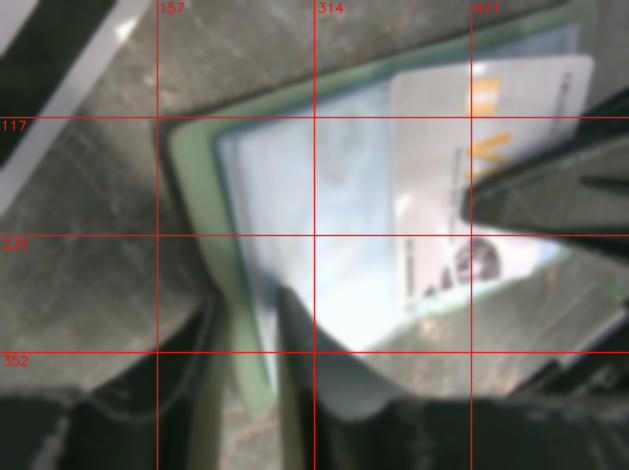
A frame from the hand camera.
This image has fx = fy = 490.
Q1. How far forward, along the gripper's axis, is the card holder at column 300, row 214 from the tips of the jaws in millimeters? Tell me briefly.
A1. 20 mm from the fingertips.

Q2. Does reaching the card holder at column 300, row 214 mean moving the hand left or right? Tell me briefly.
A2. Looks like right.

